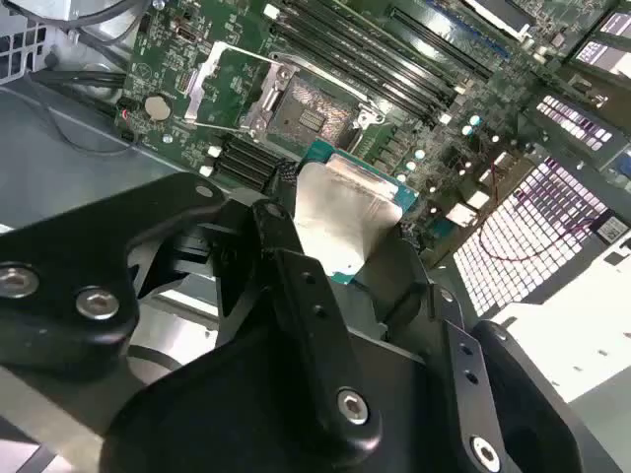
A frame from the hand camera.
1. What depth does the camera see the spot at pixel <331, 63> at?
~29.1 centimetres.
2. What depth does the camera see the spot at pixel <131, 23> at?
~29.2 centimetres.
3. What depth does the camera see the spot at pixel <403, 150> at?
~33.1 centimetres.
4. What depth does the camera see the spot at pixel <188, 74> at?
~30.1 centimetres.
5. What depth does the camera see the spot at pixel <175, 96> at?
~31.0 centimetres.
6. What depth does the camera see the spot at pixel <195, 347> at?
~41.9 centimetres.
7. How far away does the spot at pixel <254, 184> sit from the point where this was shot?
~35.1 centimetres.
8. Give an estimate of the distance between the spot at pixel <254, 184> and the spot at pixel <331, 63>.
~12.2 centimetres.
